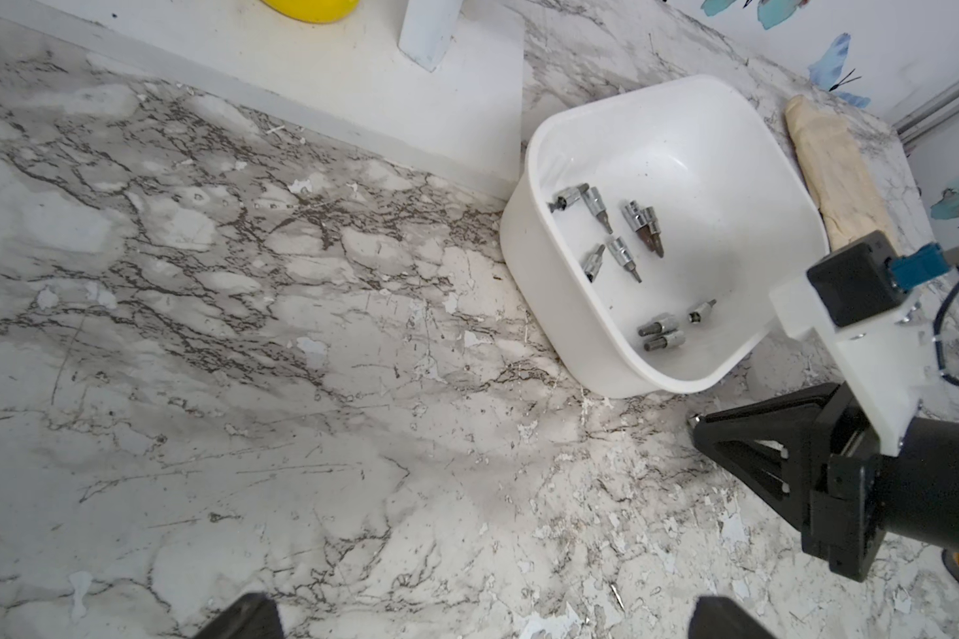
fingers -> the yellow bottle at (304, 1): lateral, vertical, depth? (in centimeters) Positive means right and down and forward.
(-9.6, -14.7, 23.5)

